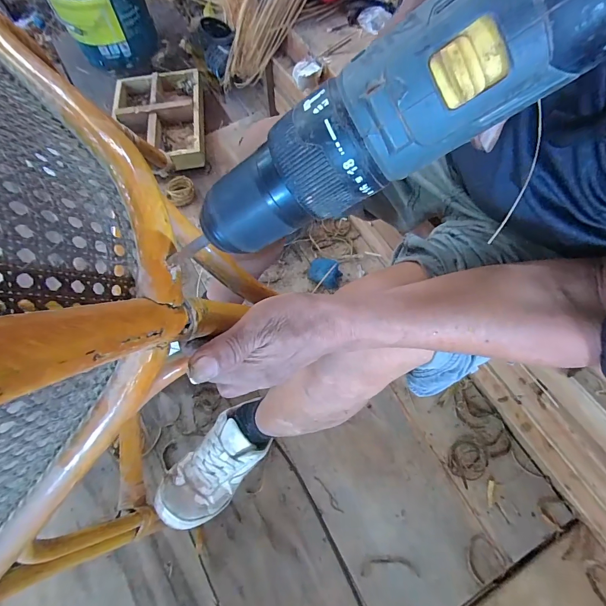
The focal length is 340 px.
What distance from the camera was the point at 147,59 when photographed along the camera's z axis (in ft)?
3.716

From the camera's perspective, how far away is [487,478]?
649 mm

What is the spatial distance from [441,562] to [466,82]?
0.741m

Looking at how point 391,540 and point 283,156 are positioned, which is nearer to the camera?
point 283,156

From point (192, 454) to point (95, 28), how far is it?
4.095 feet

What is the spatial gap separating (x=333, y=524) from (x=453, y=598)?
0.222 metres

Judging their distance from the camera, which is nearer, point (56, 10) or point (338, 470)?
point (338, 470)

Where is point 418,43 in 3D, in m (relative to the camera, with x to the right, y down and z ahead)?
(0.038, -0.085, 0.111)

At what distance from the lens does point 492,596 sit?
592 mm

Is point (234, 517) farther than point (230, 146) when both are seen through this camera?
No

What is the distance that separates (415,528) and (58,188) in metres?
0.723

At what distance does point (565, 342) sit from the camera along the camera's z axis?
0.252 m

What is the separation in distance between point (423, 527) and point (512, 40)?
726 millimetres

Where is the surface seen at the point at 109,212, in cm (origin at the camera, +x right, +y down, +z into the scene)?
(-12.1, -5.7, 20.9)

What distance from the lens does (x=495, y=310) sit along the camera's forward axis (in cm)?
25.8

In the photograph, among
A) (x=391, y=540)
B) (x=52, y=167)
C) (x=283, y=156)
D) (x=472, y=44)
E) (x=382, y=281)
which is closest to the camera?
(x=472, y=44)

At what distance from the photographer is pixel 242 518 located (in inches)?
25.05

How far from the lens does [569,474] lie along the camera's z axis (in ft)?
1.925

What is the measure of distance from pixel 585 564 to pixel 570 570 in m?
0.027

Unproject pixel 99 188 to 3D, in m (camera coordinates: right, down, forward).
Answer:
(-0.130, -0.073, 0.214)

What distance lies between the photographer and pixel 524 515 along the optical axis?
2.070 feet

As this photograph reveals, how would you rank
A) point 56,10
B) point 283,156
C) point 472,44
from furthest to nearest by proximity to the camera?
point 56,10, point 283,156, point 472,44

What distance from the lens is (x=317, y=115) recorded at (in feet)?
0.434
